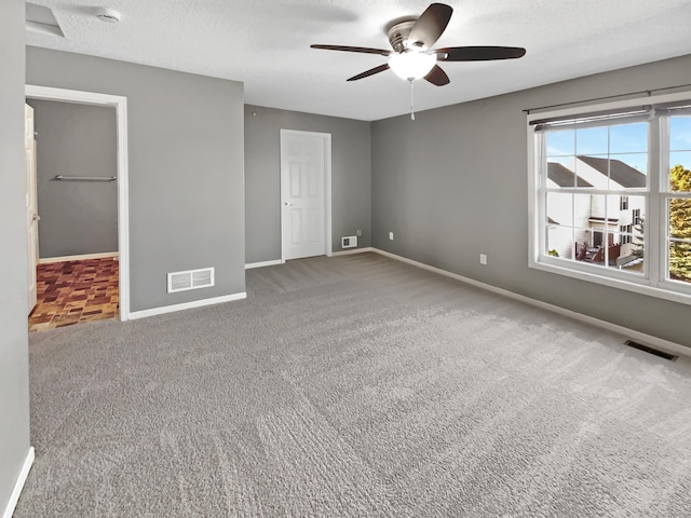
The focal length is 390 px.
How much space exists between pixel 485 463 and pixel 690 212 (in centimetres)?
278

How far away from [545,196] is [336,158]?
3.37 meters

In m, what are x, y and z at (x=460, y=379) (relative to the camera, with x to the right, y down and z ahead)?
(0.76, 0.80, 2.62)

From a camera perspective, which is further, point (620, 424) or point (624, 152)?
point (624, 152)

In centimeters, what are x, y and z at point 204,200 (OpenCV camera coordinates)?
(-143, -60, 398)

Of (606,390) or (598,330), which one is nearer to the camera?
(606,390)

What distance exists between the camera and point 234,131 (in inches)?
160

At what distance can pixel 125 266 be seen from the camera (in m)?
3.62

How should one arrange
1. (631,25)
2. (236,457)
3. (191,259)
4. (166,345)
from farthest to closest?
(191,259) → (166,345) → (631,25) → (236,457)

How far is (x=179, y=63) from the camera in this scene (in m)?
3.42

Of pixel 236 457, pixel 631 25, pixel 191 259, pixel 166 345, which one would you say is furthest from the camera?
pixel 191 259

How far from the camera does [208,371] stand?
8.88 feet

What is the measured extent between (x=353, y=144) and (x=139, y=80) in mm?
3668

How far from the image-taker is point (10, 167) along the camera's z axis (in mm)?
1589

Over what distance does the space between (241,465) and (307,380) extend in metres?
0.84

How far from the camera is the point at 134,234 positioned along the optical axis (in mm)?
3639

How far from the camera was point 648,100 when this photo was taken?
3.12 metres

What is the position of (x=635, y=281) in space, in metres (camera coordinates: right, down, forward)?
(2.52, 0.19, 3.41)

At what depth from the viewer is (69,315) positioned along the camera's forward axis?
3.77 m

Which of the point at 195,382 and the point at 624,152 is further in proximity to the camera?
the point at 624,152

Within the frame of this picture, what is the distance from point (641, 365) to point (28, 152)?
218 inches

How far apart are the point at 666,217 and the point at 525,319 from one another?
54.9 inches

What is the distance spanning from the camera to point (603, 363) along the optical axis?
2.86m
